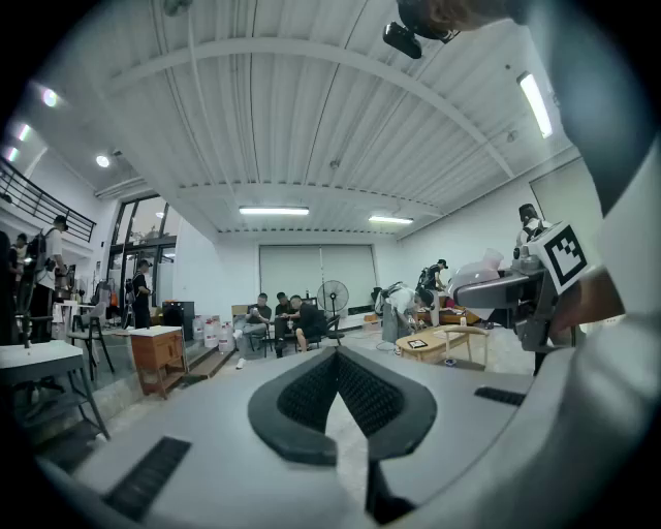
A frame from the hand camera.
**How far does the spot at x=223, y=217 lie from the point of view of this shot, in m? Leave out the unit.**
2.888

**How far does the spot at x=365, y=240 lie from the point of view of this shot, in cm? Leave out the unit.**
469.8

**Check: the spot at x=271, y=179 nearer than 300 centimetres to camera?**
yep

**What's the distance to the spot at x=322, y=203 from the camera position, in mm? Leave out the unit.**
2936

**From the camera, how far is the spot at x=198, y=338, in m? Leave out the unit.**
2.518

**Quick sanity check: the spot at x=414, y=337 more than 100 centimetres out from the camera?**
yep

